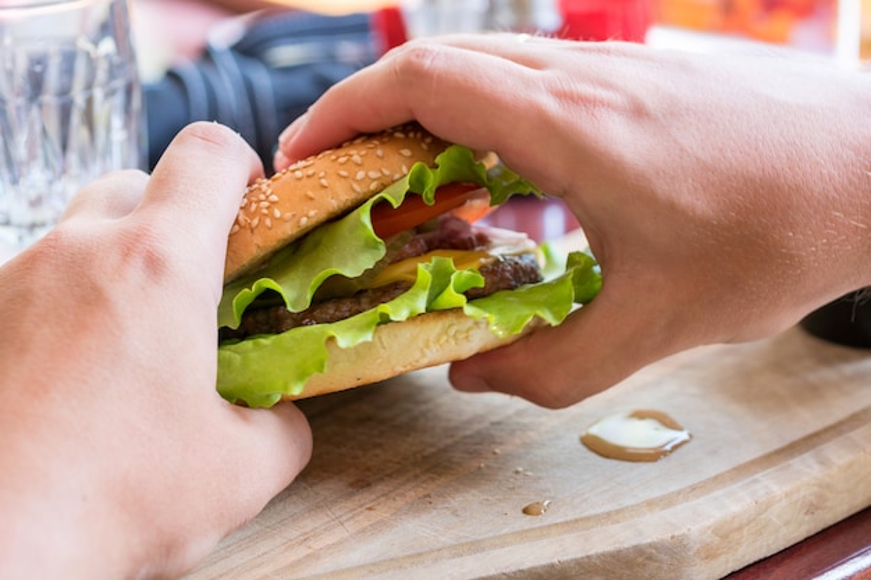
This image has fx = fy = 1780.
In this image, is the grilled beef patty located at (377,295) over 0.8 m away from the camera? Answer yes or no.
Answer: No.
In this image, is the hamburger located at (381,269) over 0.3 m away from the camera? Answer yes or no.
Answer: Yes.
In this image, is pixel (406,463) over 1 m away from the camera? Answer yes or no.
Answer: No.
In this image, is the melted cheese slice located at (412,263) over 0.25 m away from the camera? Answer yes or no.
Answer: Yes.
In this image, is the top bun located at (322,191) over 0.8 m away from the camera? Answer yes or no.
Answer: No.
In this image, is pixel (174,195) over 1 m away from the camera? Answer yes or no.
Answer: No.
